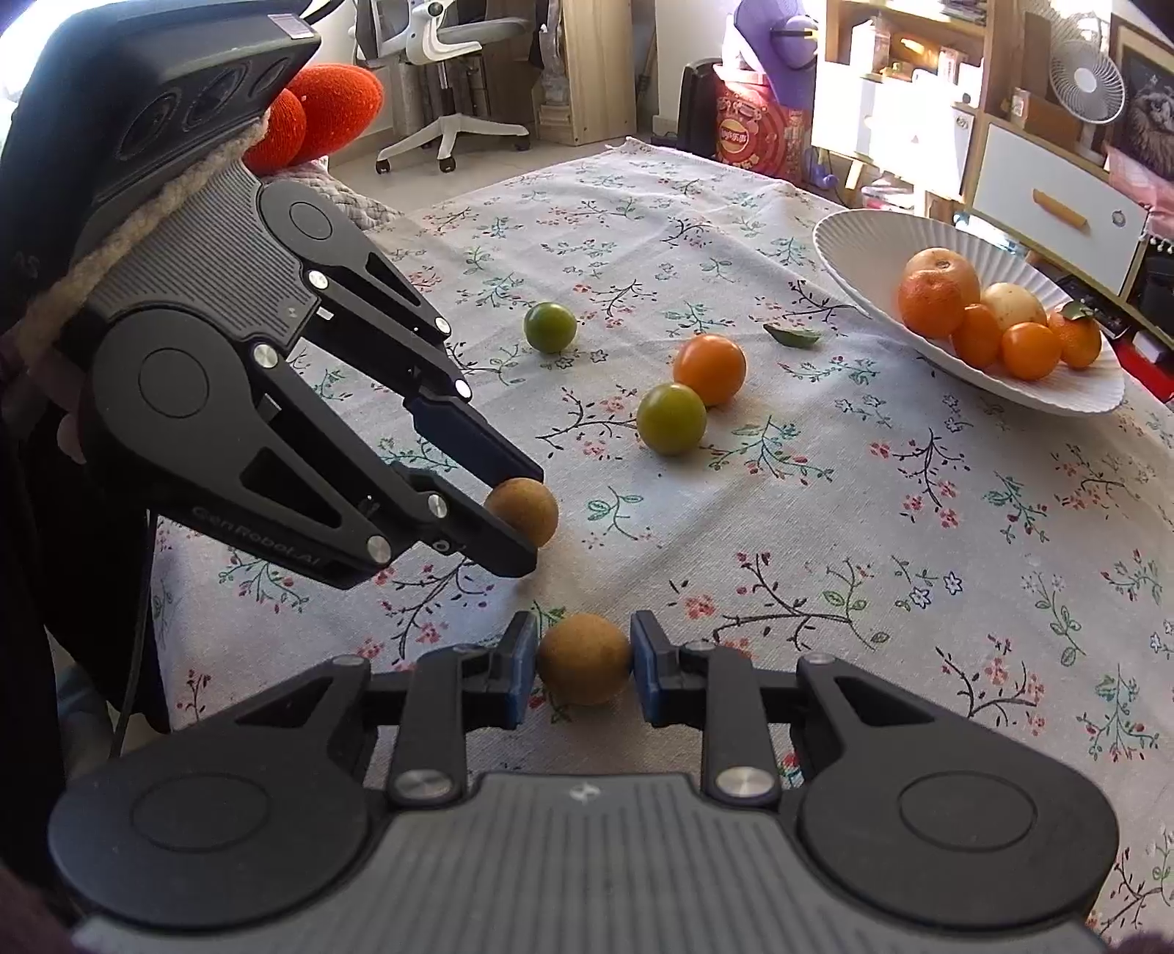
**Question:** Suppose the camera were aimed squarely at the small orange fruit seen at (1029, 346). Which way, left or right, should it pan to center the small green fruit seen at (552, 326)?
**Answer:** left

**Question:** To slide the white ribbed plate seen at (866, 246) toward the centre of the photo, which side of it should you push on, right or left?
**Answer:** right

